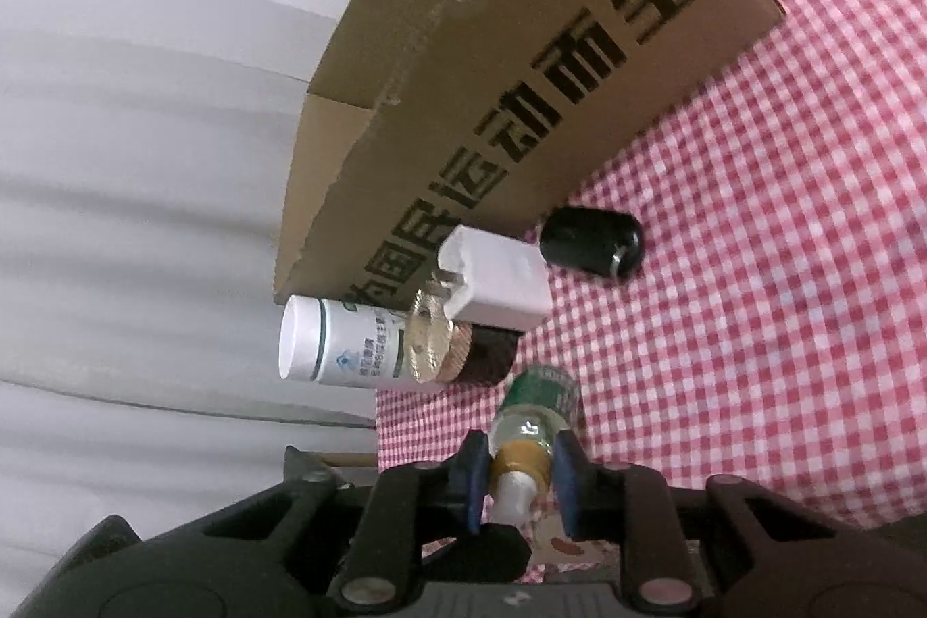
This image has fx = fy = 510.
Measured across, the white charger comes to 0.055 m.
The real-world distance between the white charger at x=500, y=276 and the cardboard box at x=500, y=50 is approximately 0.109 m.
Between the white-lidded jar at x=332, y=340 and the cardboard box, the more distant from the lens is the white-lidded jar.
The depth of the white charger is 0.241 m.
